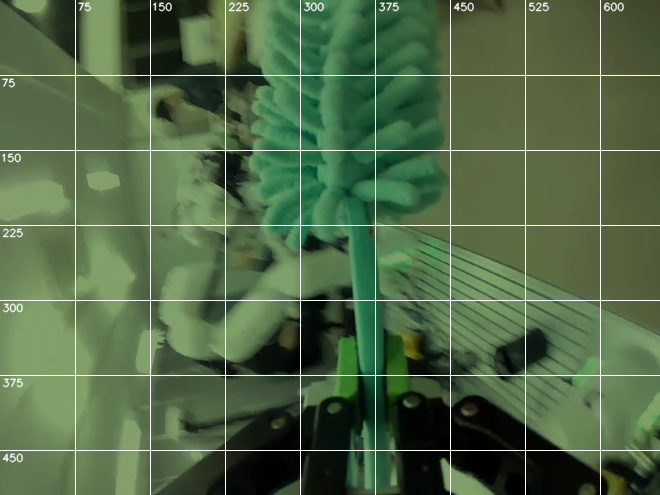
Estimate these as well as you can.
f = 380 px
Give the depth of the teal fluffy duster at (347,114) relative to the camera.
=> The range from the camera to the teal fluffy duster at (347,114) is 14.0 centimeters.
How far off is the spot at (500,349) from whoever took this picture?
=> Relative to the camera, the spot at (500,349) sits at a depth of 63.6 centimeters.
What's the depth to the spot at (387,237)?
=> Along the camera's viewing axis, the spot at (387,237) is 108.2 centimeters out.
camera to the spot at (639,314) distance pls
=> The distance between the lens and the spot at (639,314) is 31.3 centimeters.
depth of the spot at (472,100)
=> The spot at (472,100) appears at a camera distance of 50.5 centimeters.
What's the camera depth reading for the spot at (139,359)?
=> Along the camera's viewing axis, the spot at (139,359) is 419.7 centimeters out.
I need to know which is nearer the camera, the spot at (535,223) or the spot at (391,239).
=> Between the spot at (535,223) and the spot at (391,239), the lens is nearest to the spot at (535,223).
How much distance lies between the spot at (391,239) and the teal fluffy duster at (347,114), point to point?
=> The vector from the spot at (391,239) to the teal fluffy duster at (347,114) has a length of 95.5 centimeters.
